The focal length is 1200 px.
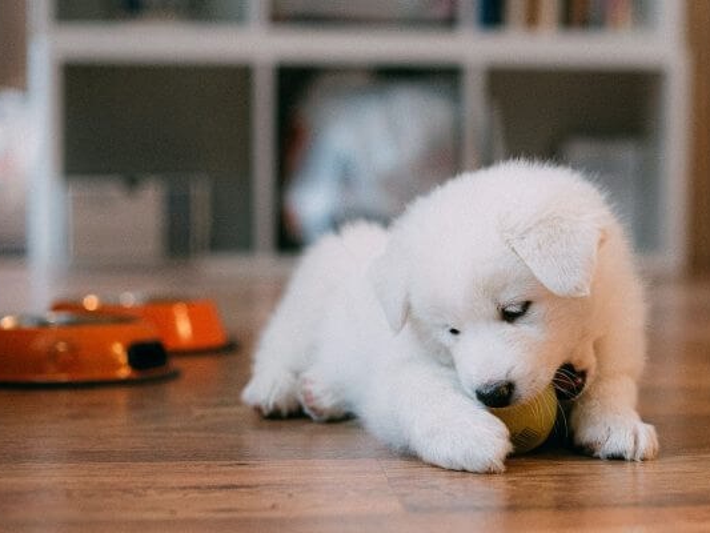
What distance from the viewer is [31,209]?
221 inches

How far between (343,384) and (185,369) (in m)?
0.66

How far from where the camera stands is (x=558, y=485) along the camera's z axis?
1.30 m

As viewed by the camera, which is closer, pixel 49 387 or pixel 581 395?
pixel 581 395

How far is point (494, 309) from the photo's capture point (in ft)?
4.50

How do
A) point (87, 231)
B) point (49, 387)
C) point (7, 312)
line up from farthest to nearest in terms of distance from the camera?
1. point (87, 231)
2. point (7, 312)
3. point (49, 387)

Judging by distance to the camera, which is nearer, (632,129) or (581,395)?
(581,395)

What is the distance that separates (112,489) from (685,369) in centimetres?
137

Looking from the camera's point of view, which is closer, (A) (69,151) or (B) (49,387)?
(B) (49,387)

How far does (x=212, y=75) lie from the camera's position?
5354mm

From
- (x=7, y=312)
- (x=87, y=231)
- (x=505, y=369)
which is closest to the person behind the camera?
(x=505, y=369)

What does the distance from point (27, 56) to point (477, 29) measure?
8.98 ft

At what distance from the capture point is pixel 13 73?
252cm

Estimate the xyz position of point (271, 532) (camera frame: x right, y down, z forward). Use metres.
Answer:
(-0.08, 0.24, 1.10)

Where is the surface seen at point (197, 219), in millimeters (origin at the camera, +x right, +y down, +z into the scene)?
(-656, -198, 5018)

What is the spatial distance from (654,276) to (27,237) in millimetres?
3205

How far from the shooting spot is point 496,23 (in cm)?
505

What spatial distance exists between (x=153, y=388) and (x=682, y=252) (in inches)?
141

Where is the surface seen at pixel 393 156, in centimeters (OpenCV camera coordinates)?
(17, -47, 511)

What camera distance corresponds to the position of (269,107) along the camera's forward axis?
4917 mm

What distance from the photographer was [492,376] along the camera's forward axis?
1.33 meters

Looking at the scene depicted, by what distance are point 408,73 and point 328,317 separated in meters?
3.35

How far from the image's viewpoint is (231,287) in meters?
4.28
